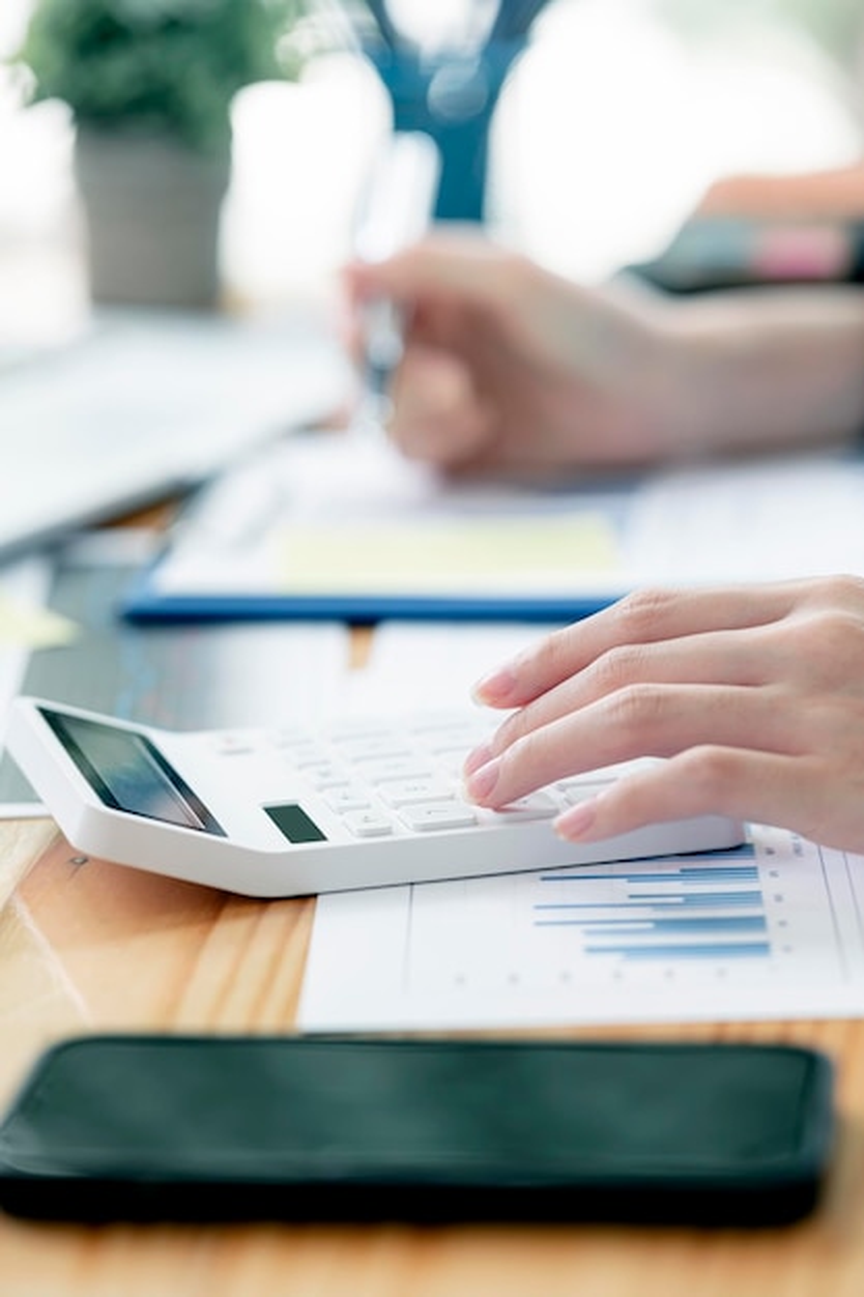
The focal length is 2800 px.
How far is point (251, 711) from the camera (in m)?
0.752
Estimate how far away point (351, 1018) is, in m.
0.584
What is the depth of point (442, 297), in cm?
98.6
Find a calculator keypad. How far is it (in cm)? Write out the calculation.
Pixel: (394, 773)
Opposite edges: (212, 744), (593, 790)
Size in pixels = √((593 − 212)² + (790 − 744)²) = 384 px
Physical size ≈ 9.2 cm
Depth = focal length × physical size ÷ size in pixels = 2800 × 9.2 ÷ 384 = 67.1 cm
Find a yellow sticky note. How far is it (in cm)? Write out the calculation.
Pixel: (448, 556)
Opposite edges: (278, 560), (618, 552)
Size in pixels = √((618 − 278)² + (560 − 552)²) = 340 px
Physical size ≈ 10.7 cm
Depth = focal length × physical size ÷ size in pixels = 2800 × 10.7 ÷ 340 = 88.1 cm
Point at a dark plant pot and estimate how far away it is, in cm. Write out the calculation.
Pixel: (150, 220)
Opposite edges: (119, 133), (181, 307)
Size in pixels = √((181 − 119)² + (307 − 133)²) = 185 px
Physical size ≈ 8.2 cm
Depth = focal length × physical size ÷ size in pixels = 2800 × 8.2 ÷ 185 = 124.1 cm
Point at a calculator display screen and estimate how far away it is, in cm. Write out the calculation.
Pixel: (131, 773)
Opposite edges: (40, 709), (222, 836)
Size in pixels = √((222 − 40)² + (836 − 709)²) = 222 px
Physical size ≈ 5.2 cm
Depth = focal length × physical size ÷ size in pixels = 2800 × 5.2 ÷ 222 = 65.6 cm
